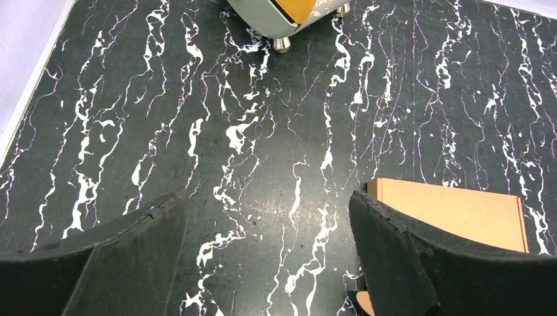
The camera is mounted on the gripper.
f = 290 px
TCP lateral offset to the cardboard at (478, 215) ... right: 0.262 meters
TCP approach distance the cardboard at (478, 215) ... 0.093 meters
